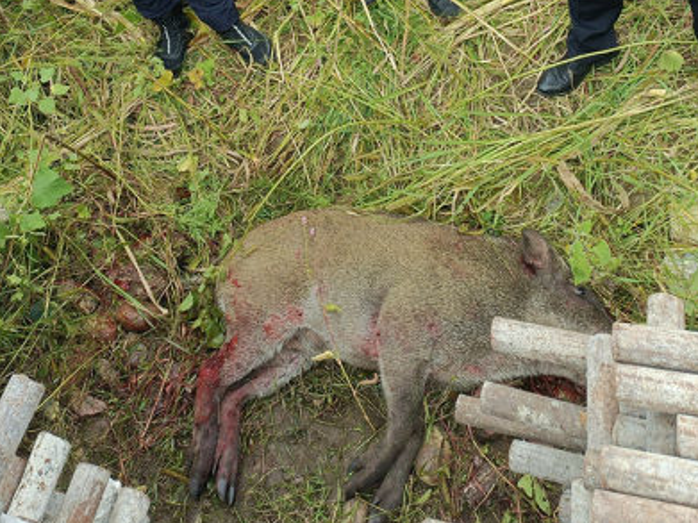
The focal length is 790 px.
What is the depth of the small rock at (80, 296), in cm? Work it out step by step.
Endpoints: (58, 283), (98, 308)
Actual span ≈ 28.3 cm
Apparent span = √((98 - 58)² + (308 - 283)²) = 47 px
Distance from the camera = focal length · actual span / apparent span = 790 · 28.3 / 47 = 475.7 cm
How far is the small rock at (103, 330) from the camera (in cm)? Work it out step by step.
Endpoints: (85, 328), (117, 328)
Actual span ≈ 19.6 cm
Apparent span = 117 - 85 = 32 px
Distance from the camera = focal length · actual span / apparent span = 790 · 19.6 / 32 = 483.9 cm
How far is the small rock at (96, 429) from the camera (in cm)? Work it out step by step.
Endpoints: (96, 416), (96, 444)
Actual span ≈ 15.8 cm
Apparent span = 444 - 416 = 28 px
Distance from the camera = focal length · actual span / apparent span = 790 · 15.8 / 28 = 445.8 cm
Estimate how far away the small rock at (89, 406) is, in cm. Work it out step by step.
Endpoints: (73, 411), (106, 403)
Actual span ≈ 19.5 cm
Apparent span = √((106 - 73)² + (411 - 403)²) = 34 px
Distance from the camera = focal length · actual span / apparent span = 790 · 19.5 / 34 = 453.1 cm
